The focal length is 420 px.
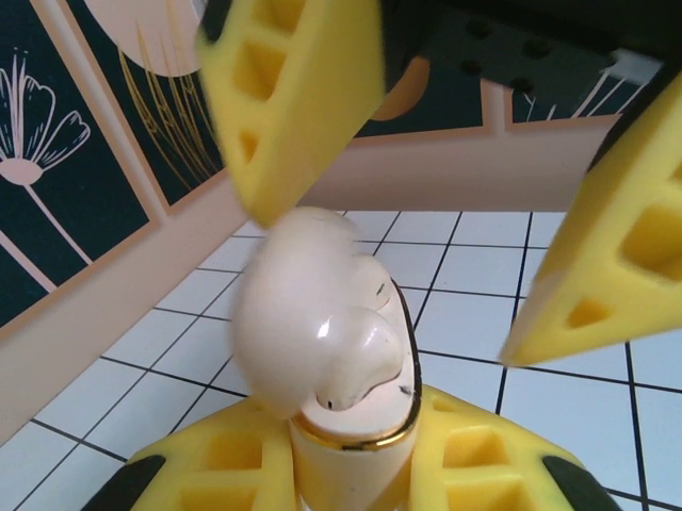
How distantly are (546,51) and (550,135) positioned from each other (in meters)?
0.564

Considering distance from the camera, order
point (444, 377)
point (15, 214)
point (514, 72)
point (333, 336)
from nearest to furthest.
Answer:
1. point (333, 336)
2. point (514, 72)
3. point (444, 377)
4. point (15, 214)

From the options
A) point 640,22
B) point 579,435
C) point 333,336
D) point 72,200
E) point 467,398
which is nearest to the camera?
point 333,336

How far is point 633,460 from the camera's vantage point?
304mm

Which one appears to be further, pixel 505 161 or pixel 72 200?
pixel 505 161

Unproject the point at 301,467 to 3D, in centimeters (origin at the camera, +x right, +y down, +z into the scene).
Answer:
(-0.6, 3.3, 6.6)

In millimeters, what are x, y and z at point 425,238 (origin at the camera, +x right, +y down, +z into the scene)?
(126, -27, 614)

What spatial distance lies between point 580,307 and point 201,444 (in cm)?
6.5

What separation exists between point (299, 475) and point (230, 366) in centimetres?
44.6

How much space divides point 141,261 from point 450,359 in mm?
455

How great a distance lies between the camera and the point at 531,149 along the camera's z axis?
2.032 feet

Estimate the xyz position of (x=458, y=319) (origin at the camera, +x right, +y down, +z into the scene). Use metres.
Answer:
(0.132, 0.068, 0.464)

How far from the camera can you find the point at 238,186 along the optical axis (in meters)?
0.083

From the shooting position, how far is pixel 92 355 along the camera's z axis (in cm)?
55.4

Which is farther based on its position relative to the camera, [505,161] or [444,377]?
[505,161]

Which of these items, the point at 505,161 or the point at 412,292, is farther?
the point at 505,161

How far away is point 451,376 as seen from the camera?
403 mm

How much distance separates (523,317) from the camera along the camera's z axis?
8.0cm

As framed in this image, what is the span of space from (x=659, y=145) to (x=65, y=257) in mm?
600

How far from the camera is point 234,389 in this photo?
1.501 feet

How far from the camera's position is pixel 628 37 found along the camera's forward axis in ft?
0.315

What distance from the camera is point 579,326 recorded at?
68 millimetres
